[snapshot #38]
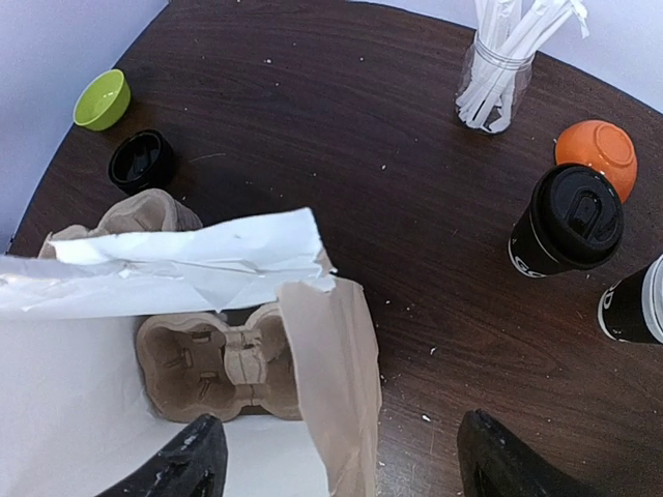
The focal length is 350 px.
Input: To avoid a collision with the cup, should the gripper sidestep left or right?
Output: left
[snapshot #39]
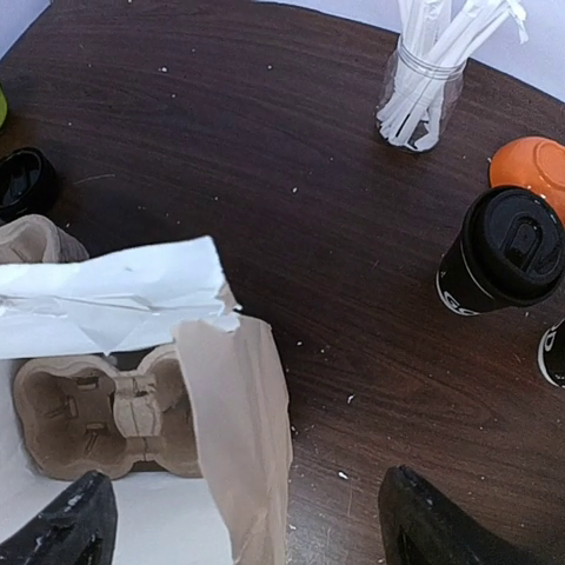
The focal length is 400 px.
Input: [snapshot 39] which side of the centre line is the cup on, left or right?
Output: right
